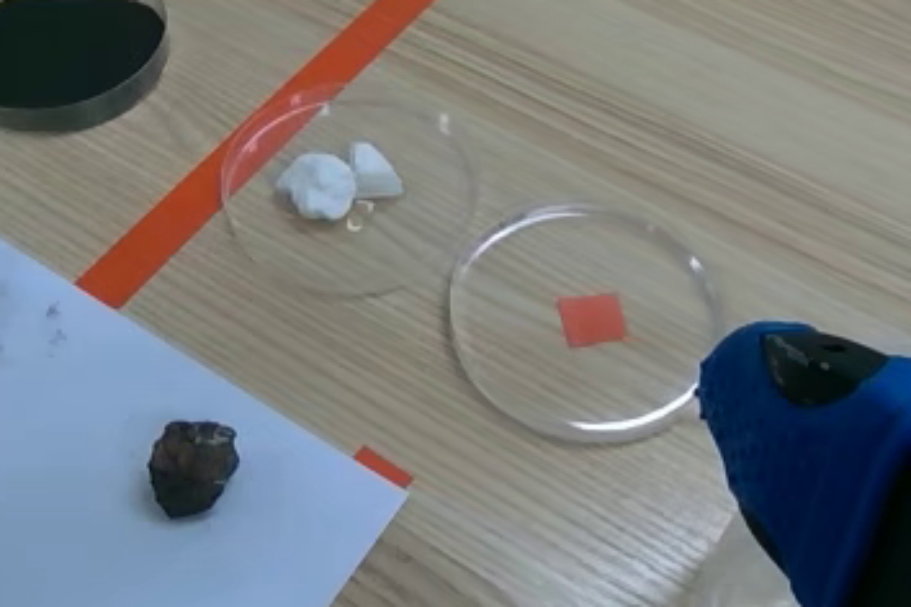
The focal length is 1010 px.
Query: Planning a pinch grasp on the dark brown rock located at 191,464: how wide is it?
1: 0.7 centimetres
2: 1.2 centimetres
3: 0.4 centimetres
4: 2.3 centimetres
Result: 4
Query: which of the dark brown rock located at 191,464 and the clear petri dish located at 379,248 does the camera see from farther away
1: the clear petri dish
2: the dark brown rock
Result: 1
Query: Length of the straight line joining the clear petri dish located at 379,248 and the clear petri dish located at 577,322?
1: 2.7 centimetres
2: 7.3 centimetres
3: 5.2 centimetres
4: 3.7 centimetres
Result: 2
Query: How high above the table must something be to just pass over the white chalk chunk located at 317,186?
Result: 1.5 centimetres
